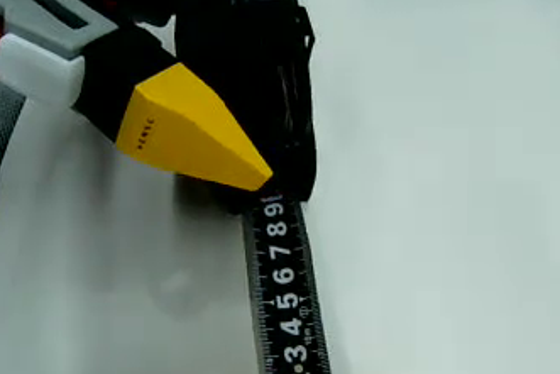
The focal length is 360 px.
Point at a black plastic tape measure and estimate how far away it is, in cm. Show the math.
Pixel: (290, 330)
Edges: (255, 323), (321, 315)
Span in pixels = sqrt((321 - 255)^2 + (323 - 315)^2) = 66 px
Physical span ≈ 2.3 cm
Depth = focal length * physical span / span in pixels = 360 * 2.3 / 66 = 12.5 cm
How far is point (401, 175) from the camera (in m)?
0.162
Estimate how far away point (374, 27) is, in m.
0.202
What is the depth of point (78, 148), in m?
0.182
